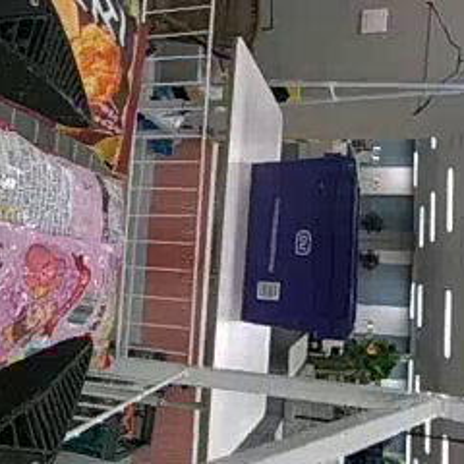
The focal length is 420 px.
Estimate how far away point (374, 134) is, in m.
2.55
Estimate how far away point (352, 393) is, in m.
0.38
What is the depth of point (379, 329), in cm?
946.9
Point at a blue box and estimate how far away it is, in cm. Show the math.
Location: (304, 207)
Endpoints: (297, 329), (307, 161)
Size in pixels = sqrt((307 - 297)**2 + (329 - 161)**2) = 168 px
Real size ~ 49.6 cm
Distance = focal length * real size / size in pixels = 420 * 49.6 / 168 = 124.0 cm
